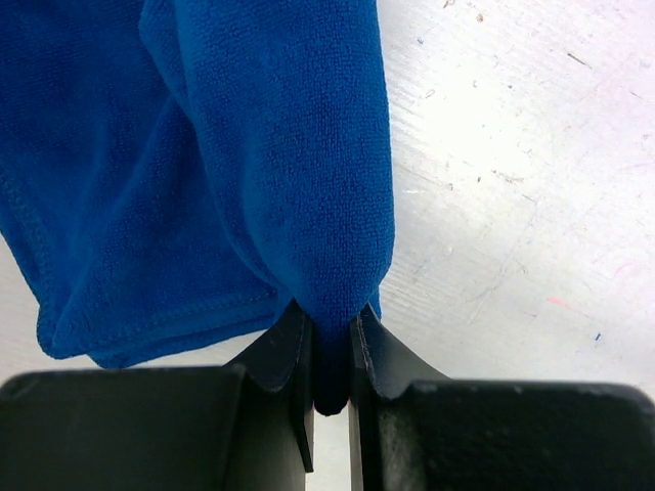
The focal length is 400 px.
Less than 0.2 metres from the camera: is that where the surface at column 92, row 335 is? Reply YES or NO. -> YES
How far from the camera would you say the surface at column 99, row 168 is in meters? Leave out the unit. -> 0.158
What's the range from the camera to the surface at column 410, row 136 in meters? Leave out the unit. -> 0.179
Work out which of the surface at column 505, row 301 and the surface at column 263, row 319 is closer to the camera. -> surface at column 263, row 319
